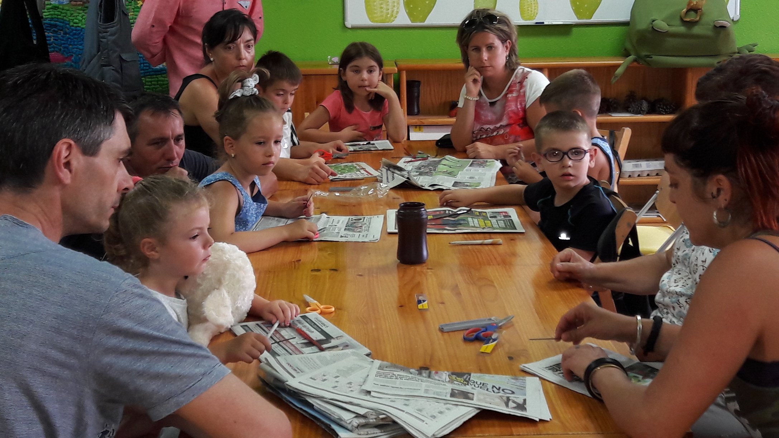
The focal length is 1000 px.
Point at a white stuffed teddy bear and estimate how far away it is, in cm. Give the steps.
Pixel: (220, 293)
Edges: (198, 343), (237, 247)
Size in pixels = sqrt((237 - 198)^2 + (343 - 247)^2) = 104 px
Actual size ≈ 22.7 cm
Distance from the camera = focal length * actual size / size in pixels = 1000 * 22.7 / 104 = 218.3 cm
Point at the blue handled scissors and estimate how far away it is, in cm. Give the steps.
Pixel: (485, 330)
Edges: (463, 339), (513, 317)
Size in pixels = sqrt((513 - 463)^2 + (339 - 317)^2) = 55 px
Actual size ≈ 11.3 cm
Distance from the camera = focal length * actual size / size in pixels = 1000 * 11.3 / 55 = 205.5 cm
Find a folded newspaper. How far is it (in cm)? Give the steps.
Pixel: (460, 389)
Edges: (368, 376), (544, 401)
Size in pixels = sqrt((544 - 368)^2 + (401 - 376)^2) = 178 px
Actual size ≈ 33.2 cm
Distance from the camera = focal length * actual size / size in pixels = 1000 * 33.2 / 178 = 186.5 cm
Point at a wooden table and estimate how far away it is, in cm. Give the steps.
Pixel: (450, 298)
Edges: (251, 254), (621, 435)
Size in pixels = sqrt((621 - 251)^2 + (435 - 254)^2) = 412 px
Actual size ≈ 94.9 cm
Distance from the camera = focal length * actual size / size in pixels = 1000 * 94.9 / 412 = 230.3 cm
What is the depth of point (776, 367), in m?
1.803
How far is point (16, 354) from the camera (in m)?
1.594
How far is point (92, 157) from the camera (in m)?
1.813
